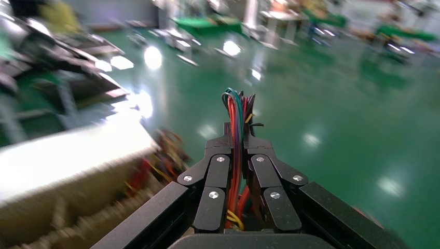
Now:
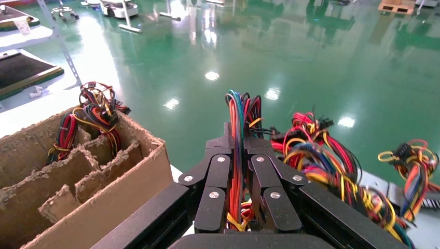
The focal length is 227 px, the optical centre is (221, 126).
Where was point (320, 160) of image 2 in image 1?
out of view
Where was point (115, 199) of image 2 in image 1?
out of view
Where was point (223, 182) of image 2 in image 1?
on the gripper
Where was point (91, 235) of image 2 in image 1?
out of view
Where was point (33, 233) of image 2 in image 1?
out of view
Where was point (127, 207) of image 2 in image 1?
out of view
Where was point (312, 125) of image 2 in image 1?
hidden
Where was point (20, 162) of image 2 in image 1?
[97, 189]
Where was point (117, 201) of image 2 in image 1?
out of view
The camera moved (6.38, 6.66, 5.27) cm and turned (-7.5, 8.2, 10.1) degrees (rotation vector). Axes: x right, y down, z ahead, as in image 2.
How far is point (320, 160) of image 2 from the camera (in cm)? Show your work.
In image 1: out of view, so can't triangulate
Depth by eye ≈ 23.2 cm
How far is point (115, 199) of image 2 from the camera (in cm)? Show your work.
In image 1: out of view, so can't triangulate
Depth by eye ≈ 36.9 cm
